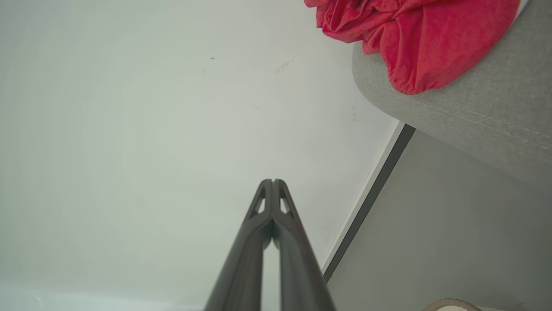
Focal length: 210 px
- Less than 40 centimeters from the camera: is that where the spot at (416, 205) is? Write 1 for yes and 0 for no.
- 0
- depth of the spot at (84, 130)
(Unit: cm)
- 53.5 centimeters
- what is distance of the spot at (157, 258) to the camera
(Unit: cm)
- 77.9 centimeters
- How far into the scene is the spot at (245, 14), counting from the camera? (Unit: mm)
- 444 millimeters
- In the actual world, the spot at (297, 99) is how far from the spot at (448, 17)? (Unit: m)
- 0.400 meters
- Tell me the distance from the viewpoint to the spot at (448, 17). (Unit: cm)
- 15.2 centimeters
